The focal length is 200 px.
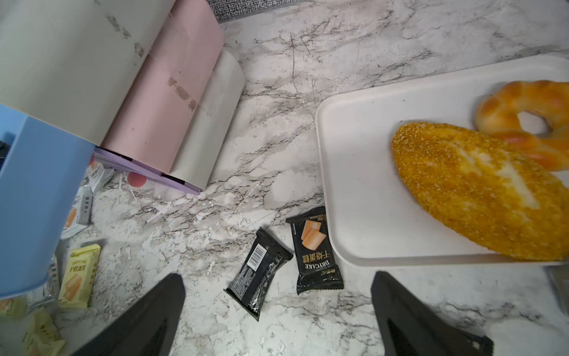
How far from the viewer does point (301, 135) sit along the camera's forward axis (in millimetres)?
309

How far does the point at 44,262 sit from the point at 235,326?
192 mm

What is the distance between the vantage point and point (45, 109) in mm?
128

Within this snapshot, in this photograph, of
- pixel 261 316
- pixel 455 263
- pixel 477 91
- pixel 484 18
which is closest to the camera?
pixel 455 263

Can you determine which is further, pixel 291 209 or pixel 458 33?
pixel 458 33

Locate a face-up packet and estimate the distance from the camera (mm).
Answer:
(317, 255), 236 mm

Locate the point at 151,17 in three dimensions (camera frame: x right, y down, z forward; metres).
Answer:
(-0.110, -0.127, 0.175)

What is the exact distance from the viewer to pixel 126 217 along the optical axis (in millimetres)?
339

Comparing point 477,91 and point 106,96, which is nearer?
point 106,96

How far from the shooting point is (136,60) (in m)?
0.173

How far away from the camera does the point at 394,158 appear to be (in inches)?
9.74

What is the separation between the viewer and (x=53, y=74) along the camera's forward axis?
12.8 centimetres

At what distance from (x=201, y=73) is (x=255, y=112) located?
0.116 meters

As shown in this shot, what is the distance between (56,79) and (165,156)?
101 millimetres

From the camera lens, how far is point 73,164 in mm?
148

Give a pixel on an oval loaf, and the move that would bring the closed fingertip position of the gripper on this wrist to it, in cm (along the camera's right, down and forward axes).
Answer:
(480, 191), offset (17.9, -3.5, 8.0)

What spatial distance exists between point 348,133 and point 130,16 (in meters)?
0.263

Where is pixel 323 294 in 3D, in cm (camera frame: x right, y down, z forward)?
(5.5, 13.3, 23.3)

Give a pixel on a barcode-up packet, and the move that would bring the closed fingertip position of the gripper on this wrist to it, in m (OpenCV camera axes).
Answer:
(258,274), offset (-0.023, 0.065, 0.148)

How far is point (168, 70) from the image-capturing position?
8.01 inches
